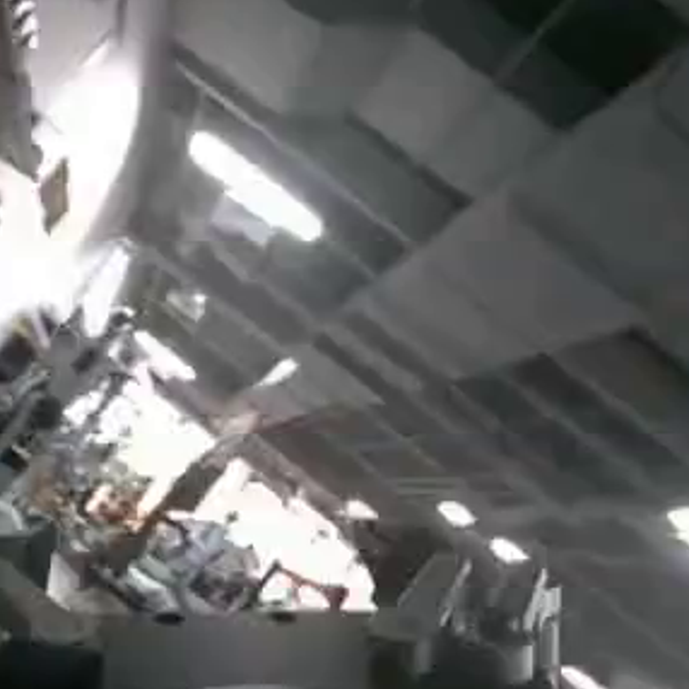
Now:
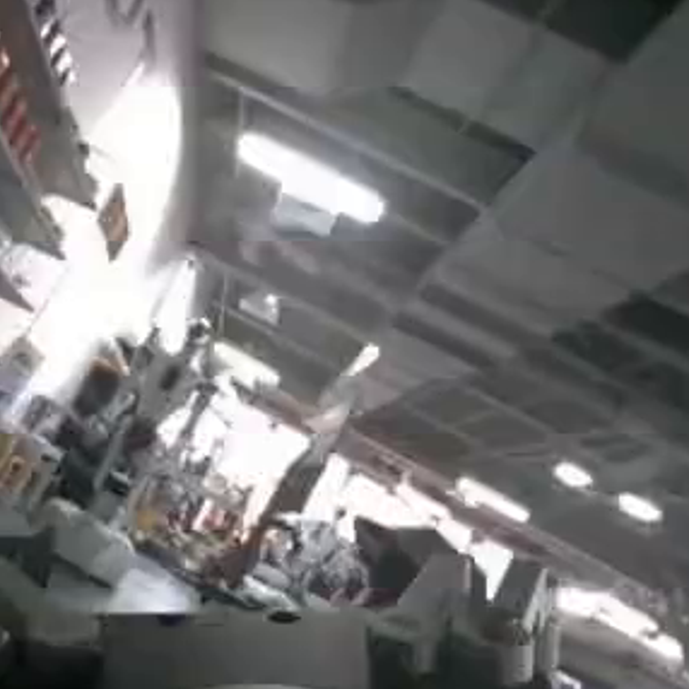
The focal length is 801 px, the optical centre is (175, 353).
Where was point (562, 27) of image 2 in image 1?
[514, 89]
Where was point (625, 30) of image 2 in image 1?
[570, 103]
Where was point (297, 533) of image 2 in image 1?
[186, 531]
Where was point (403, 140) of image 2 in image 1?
[349, 167]
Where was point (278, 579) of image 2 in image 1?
[161, 573]
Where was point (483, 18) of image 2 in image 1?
[443, 64]
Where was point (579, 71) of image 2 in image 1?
[522, 133]
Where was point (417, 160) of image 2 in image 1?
[360, 188]
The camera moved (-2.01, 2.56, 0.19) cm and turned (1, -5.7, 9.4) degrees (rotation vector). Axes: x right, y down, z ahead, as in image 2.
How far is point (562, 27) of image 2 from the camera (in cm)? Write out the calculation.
In image 1: (514, 89)
Lens distortion: small
With the camera's turn undone = (514, 89) rotated by (-1, 5.7, -9.4) degrees = (560, 32)
Parallax in y = 32 − 27 = 5 px, too small to triangulate
Depth ≈ 392.0 cm
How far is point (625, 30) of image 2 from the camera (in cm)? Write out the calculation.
In image 1: (570, 103)
Lens distortion: small
With the camera's turn undone = (570, 103) rotated by (-1, 5.7, -9.4) degrees = (623, 35)
Parallax in y = 35 − 30 = 5 px, too small to triangulate
Depth ≈ 381.8 cm
